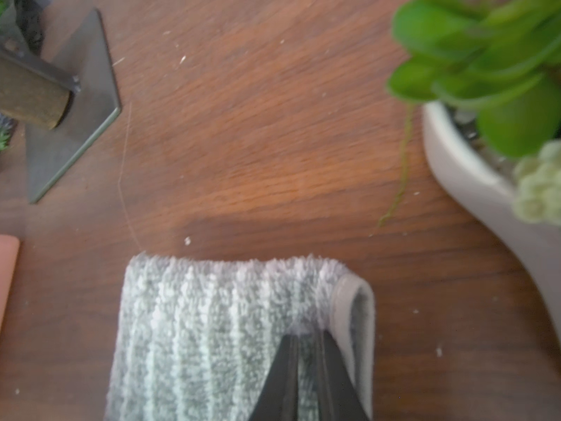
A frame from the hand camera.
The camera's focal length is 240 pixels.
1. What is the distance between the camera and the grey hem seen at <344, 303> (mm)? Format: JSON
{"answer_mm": 87}
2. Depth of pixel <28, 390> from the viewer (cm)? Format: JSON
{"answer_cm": 21.7}
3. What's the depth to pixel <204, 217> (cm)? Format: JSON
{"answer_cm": 15.8}
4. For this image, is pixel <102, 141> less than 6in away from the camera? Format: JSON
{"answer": false}
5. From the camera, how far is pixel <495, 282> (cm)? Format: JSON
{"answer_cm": 8.5}
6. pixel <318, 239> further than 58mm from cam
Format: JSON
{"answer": true}
